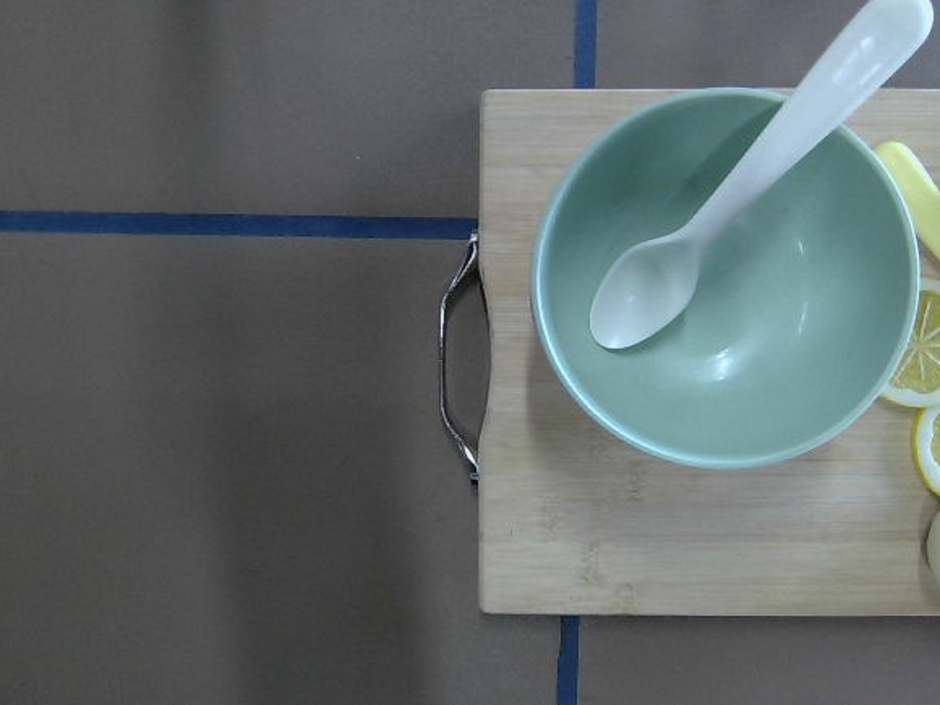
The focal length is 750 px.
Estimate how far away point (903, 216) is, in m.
0.265
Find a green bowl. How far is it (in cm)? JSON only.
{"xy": [791, 334], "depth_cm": 30.4}
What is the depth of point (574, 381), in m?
0.272
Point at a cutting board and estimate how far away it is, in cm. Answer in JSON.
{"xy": [597, 525], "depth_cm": 34.4}
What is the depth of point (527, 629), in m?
0.360
